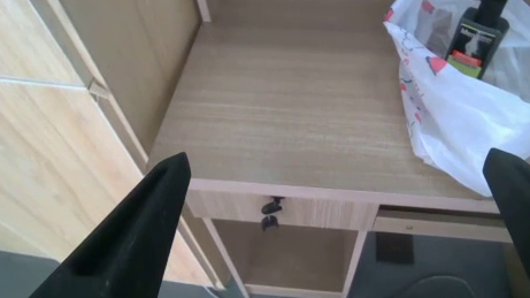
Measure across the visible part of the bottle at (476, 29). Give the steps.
Real size ≈ 5.8 cm
Opposite edges: (460, 22), (501, 41)
Size in pixels = √((501 − 460)² + (41 − 22)²) = 45 px
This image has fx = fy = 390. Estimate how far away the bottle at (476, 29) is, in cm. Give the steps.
Distance = focal length × real size / size in pixels = 390 × 5.8 / 45 = 50.3 cm
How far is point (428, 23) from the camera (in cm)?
58.5
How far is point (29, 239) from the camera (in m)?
0.926
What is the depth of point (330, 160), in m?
0.496
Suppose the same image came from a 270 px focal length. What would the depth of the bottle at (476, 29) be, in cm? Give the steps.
Distance = focal length × real size / size in pixels = 270 × 5.8 / 45 = 34.8 cm
